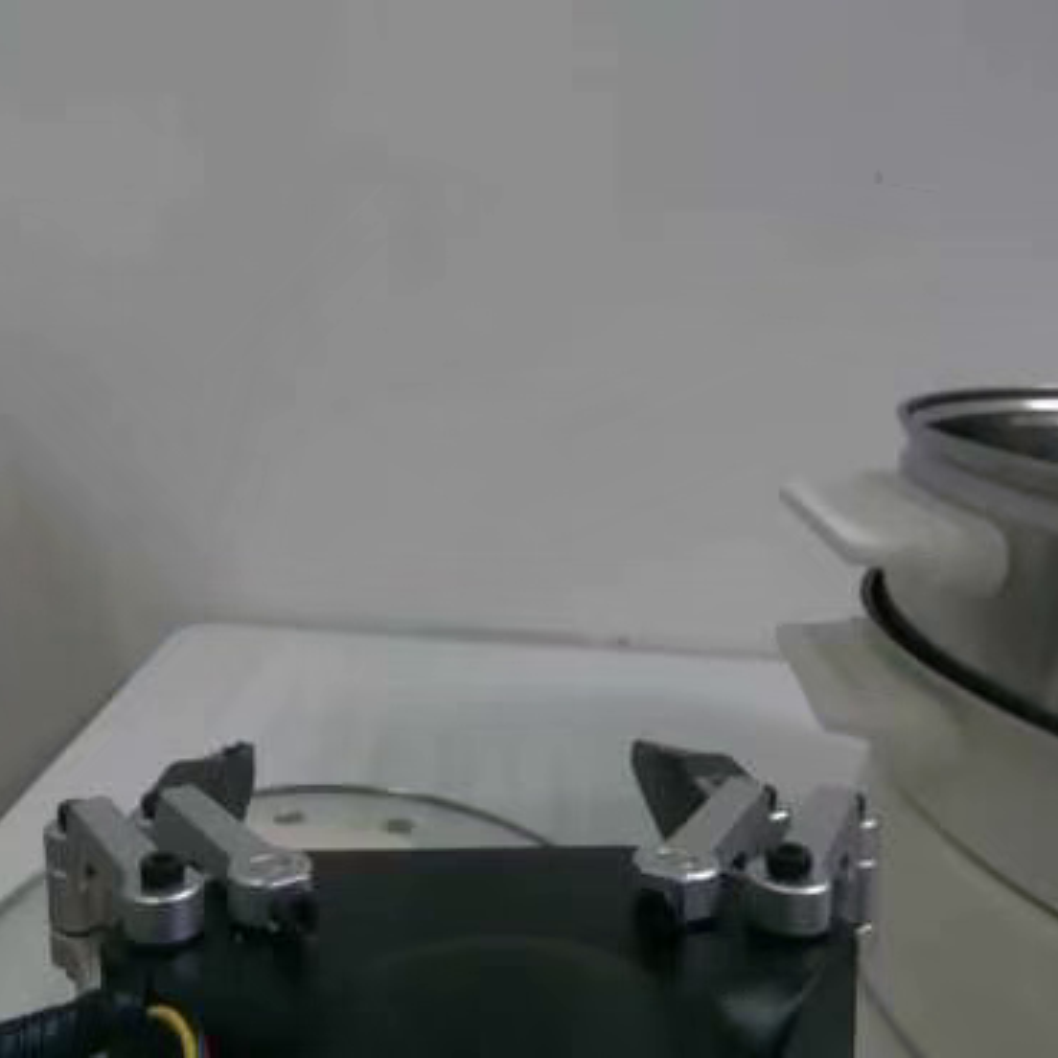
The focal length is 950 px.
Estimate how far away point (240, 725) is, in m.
0.565
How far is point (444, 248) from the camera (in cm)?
63.3
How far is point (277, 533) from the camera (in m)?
0.707
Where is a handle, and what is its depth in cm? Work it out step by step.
Position in the image: (884, 524)
Edge pixels: (782, 494), (1004, 553)
Apparent size = sqrt((1004 - 782)^2 + (553 - 494)^2) = 230 px
Real size: about 7.6 cm
Distance = focal length * real size / apparent size = 950 * 7.6 / 230 = 31.4 cm
